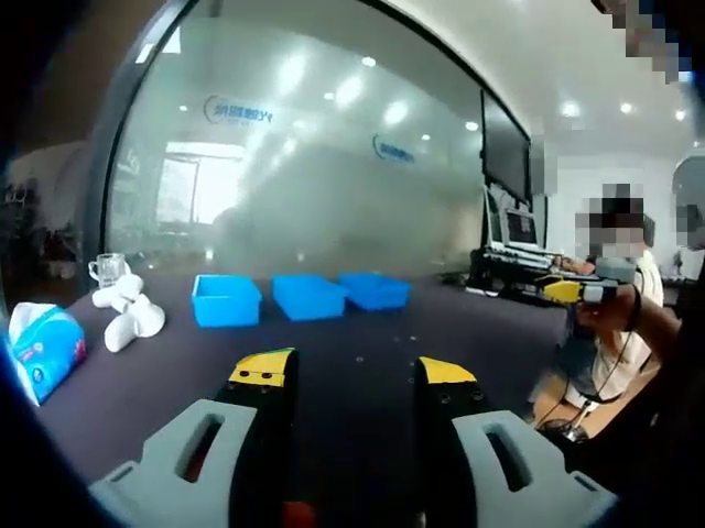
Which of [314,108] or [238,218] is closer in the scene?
[238,218]

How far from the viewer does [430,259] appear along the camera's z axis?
3.716 feet

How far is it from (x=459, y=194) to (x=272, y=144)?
1024 mm

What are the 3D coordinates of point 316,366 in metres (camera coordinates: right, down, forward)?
(-0.053, 0.138, 0.260)

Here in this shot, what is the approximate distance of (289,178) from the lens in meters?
0.703

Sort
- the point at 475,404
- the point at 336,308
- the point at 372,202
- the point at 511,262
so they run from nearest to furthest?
1. the point at 475,404
2. the point at 336,308
3. the point at 511,262
4. the point at 372,202

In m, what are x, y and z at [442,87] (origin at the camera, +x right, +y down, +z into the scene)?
(0.488, -0.992, 1.065)

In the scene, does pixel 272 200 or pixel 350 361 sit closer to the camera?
pixel 350 361

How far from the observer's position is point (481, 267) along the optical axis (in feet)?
2.587

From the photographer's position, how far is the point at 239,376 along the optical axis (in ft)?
0.246

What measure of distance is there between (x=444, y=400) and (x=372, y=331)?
329 mm

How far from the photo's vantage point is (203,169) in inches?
21.54

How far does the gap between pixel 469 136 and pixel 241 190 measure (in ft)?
4.446

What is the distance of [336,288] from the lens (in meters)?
0.475

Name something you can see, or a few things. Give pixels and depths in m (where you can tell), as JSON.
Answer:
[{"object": "small hardware", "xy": [358, 358], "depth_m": 0.293}, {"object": "dark counter", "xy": [353, 330], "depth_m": 0.384}, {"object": "blue tissue pack", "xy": [46, 354]}, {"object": "frosted glass wall", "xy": [308, 165]}, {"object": "clear glass cup", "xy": [106, 268]}]

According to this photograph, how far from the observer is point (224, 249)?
2.040 ft

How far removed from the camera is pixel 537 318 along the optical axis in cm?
44.4

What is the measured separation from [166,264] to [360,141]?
801 millimetres
